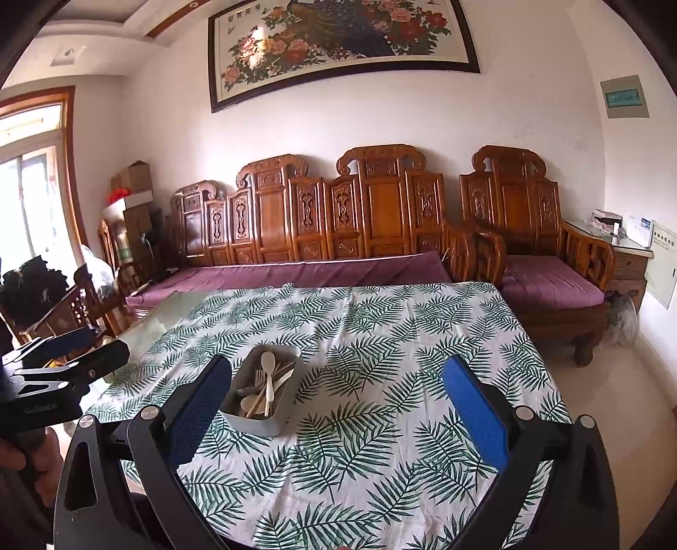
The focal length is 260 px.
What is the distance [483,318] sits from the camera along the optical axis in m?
0.633

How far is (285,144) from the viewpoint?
1472 millimetres

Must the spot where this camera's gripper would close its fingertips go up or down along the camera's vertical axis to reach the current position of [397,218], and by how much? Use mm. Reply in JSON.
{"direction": "up", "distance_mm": 416}

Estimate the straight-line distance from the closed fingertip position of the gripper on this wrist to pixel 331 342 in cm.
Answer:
52.1

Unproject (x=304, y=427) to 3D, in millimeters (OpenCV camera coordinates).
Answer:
(-58, 254, 418)

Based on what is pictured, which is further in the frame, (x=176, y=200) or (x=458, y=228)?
(x=176, y=200)

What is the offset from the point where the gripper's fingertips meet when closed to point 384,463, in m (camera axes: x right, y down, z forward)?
(0.073, 0.239, 0.204)

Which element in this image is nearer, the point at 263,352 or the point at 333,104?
the point at 263,352

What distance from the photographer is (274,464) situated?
1.130 ft

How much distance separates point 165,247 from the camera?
184.3cm

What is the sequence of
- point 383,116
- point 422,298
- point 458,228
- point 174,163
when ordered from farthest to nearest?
point 174,163 → point 383,116 → point 458,228 → point 422,298

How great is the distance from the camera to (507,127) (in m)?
1.115

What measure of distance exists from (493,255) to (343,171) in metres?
0.963

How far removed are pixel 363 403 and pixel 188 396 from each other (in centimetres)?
43.0

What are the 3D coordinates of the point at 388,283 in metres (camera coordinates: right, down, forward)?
(0.228, -0.011, 1.148)

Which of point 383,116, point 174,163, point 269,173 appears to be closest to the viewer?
point 383,116

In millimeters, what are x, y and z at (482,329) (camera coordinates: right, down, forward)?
(378, 113, 593)

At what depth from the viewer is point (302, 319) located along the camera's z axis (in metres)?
0.759

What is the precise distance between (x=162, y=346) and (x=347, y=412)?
629mm

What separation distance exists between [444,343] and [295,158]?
1.378m

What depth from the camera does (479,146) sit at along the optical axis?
1.220m

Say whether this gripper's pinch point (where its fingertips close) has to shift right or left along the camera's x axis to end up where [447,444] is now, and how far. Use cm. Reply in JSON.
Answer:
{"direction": "right", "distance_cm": 17.8}

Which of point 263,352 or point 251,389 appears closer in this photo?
point 251,389

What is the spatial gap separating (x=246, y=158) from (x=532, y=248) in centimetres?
192.8

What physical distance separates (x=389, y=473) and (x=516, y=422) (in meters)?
0.348

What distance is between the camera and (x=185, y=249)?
1834 millimetres

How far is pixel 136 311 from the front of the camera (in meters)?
1.404
